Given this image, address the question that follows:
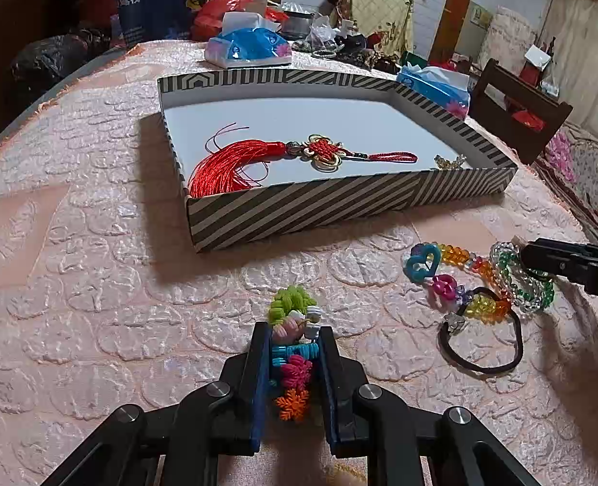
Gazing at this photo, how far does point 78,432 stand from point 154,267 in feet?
0.297

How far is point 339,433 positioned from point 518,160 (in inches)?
21.15

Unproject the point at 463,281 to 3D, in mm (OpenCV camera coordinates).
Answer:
(106, 23, 169)

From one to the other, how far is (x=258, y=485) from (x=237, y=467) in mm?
11

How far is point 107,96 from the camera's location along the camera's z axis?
30.7 cm

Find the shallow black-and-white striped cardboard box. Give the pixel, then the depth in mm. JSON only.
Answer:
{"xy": [334, 205], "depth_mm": 167}

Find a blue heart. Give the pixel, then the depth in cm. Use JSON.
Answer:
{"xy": [424, 261], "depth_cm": 16.4}

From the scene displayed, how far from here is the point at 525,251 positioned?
0.597 feet

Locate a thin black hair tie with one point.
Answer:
(483,350)

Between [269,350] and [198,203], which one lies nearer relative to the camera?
[269,350]

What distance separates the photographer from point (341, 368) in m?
0.086

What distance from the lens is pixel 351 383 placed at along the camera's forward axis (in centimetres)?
7.9

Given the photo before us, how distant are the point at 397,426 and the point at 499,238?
0.218 metres

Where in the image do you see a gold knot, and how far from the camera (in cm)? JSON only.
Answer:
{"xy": [309, 156], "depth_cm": 22.9}

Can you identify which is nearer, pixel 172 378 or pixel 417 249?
pixel 172 378

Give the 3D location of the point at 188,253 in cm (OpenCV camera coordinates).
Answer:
(-5.8, 0.5, 15.0)

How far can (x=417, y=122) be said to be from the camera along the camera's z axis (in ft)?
1.174

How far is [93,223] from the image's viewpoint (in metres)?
0.153

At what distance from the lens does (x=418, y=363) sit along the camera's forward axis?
0.413ft

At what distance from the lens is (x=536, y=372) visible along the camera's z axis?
127 mm

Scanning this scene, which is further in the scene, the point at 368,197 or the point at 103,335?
the point at 368,197
